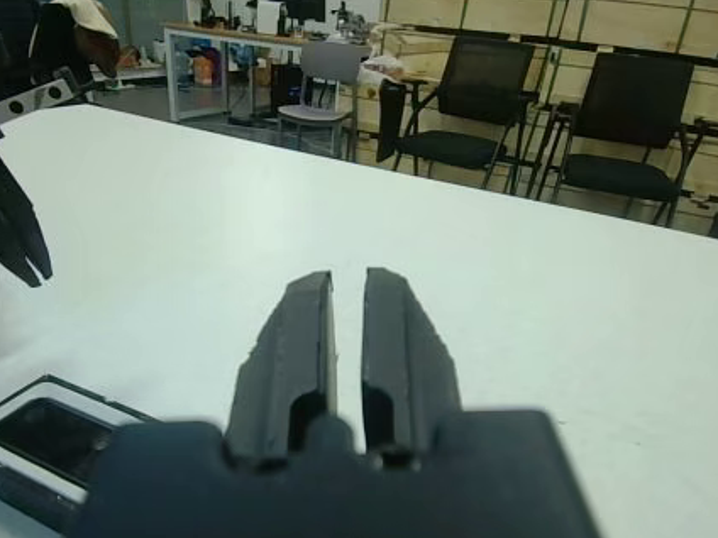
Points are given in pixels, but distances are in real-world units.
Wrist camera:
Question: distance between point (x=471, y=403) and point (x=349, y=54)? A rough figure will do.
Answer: 331 centimeters

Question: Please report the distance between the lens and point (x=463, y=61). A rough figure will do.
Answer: 297 centimeters

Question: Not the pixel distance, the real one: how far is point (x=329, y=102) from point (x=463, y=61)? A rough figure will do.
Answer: 98 centimeters

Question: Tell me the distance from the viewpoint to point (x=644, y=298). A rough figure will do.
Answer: 42 centimeters

